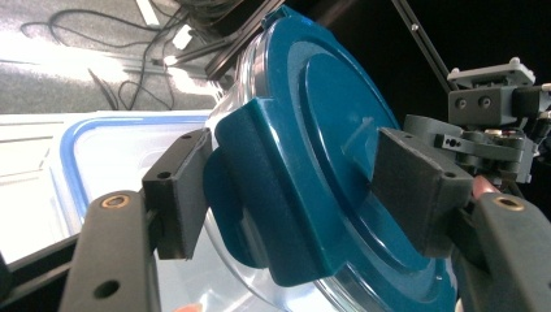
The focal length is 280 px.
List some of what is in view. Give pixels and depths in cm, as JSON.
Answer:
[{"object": "lid latch", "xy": [260, 195], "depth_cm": 8.6}]

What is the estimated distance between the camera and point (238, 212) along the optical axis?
0.095m

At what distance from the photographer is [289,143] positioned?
0.088 metres

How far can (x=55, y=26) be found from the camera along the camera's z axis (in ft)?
3.846

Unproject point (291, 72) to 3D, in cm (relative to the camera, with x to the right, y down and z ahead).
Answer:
(0.7, -3.4, 11.5)

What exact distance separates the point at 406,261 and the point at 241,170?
0.246 feet

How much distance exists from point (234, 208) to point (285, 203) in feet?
0.067

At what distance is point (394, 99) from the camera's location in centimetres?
115.2

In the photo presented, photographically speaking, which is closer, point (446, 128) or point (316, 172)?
point (316, 172)

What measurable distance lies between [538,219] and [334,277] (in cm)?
5.4

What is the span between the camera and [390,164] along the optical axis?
0.096 meters

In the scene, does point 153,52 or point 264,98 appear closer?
point 264,98

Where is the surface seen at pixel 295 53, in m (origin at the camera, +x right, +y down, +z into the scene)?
(0.010, -0.047, 0.130)

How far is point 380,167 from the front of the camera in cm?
10.3

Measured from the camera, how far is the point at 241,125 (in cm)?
8.5

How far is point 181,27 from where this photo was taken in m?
1.775

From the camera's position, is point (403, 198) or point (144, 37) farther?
point (144, 37)

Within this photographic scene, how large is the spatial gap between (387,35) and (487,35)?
0.331m
